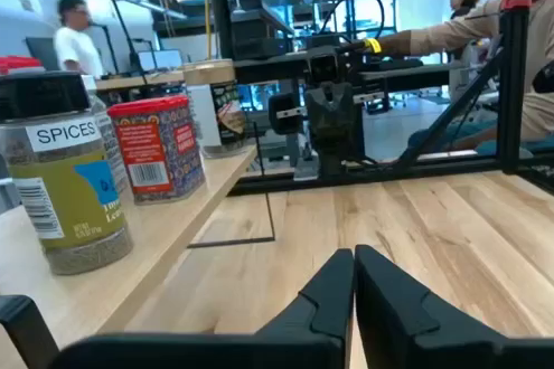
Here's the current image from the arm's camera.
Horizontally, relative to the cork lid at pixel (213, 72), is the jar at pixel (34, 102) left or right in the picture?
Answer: left
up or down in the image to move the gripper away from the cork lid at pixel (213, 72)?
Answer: down
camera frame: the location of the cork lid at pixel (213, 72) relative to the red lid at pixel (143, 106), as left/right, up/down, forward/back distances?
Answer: 0.9 centimeters right, 8.0 centimeters up, 14.9 centimeters forward
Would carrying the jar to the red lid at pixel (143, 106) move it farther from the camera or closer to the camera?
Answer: farther
